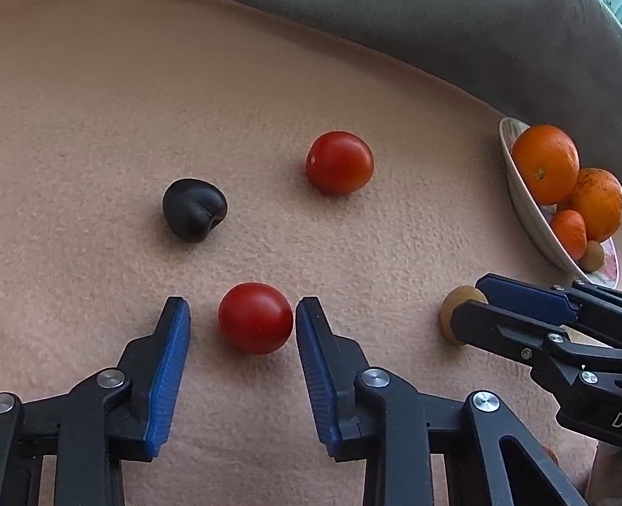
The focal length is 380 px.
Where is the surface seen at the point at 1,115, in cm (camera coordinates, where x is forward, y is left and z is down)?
(11.6, 13.7, -5.9)

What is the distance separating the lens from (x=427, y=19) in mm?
231

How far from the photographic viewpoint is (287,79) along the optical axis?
0.214 m

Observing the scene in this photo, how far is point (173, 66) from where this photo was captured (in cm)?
17.8

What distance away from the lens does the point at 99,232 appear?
118mm

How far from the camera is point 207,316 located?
124mm

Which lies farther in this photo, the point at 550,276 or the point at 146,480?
the point at 550,276

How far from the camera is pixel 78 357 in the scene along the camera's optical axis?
95 mm

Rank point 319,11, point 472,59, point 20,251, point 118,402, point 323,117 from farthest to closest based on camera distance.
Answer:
point 472,59, point 319,11, point 323,117, point 20,251, point 118,402

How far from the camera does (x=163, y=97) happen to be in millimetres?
164

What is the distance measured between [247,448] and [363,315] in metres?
0.072

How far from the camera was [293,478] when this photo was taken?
107 mm

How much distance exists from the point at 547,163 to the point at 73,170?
0.983 feet

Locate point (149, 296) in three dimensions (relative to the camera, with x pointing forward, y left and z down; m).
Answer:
(0.117, 0.054, 0.016)

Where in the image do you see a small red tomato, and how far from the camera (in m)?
[255, 318], 0.115 m

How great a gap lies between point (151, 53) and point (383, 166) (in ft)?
0.494

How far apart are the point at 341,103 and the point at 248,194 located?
0.107m

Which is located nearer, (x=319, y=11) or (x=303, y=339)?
(x=303, y=339)
